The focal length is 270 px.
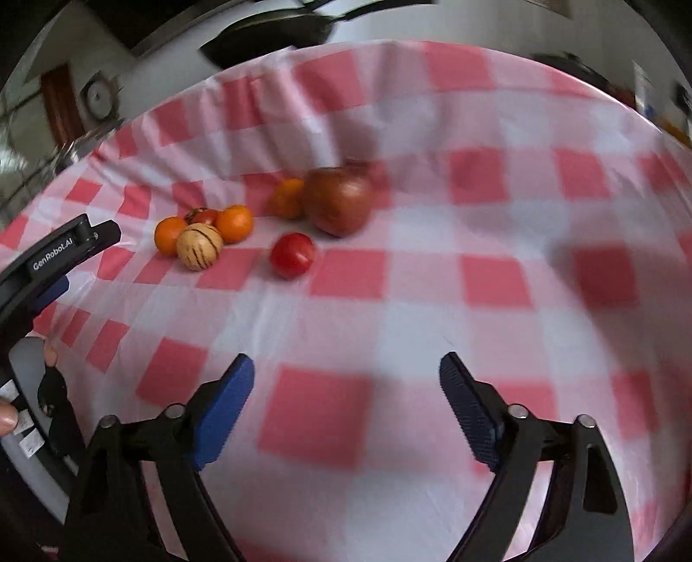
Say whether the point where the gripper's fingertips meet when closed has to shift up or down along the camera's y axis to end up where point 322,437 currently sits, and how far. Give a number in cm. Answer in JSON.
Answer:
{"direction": "down", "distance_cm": 4.4}

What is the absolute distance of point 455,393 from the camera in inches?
3.65

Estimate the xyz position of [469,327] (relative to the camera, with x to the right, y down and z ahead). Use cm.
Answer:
(8.1, 2.7, 16.2)

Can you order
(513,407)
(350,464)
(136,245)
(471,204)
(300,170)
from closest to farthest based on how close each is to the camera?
(513,407)
(350,464)
(471,204)
(300,170)
(136,245)

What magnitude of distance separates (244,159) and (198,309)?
0.561 feet

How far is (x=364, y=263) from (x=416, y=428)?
13.3 centimetres

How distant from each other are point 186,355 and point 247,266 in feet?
0.322

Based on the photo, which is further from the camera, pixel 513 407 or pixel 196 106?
pixel 196 106

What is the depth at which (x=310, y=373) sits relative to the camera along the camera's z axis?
15.3cm

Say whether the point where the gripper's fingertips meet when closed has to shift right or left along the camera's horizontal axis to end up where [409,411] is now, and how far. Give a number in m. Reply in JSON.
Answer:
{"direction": "right", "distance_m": 0.033}

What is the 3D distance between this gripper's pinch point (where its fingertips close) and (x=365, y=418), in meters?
0.036

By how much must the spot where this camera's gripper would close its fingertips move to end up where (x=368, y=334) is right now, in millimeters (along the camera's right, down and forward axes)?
(12, -6, 39)

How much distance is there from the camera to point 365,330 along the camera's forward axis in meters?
0.171

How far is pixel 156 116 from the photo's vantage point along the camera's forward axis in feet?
0.702

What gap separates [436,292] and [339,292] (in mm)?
71

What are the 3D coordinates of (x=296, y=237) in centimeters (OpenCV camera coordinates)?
(-3.9, -3.8, 19.9)

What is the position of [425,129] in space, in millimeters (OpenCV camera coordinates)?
(69, -139, 197)

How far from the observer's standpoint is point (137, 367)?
16.3 cm

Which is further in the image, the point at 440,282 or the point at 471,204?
the point at 471,204

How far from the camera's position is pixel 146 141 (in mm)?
236

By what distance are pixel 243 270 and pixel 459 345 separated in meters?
0.186

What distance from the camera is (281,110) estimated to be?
0.202 meters

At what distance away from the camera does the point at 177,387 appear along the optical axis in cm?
15.0

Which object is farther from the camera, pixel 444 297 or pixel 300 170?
pixel 300 170

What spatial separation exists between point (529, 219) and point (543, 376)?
0.143 m

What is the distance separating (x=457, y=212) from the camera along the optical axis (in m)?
0.228

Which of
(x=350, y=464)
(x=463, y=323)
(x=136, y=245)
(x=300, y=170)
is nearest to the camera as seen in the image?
(x=350, y=464)
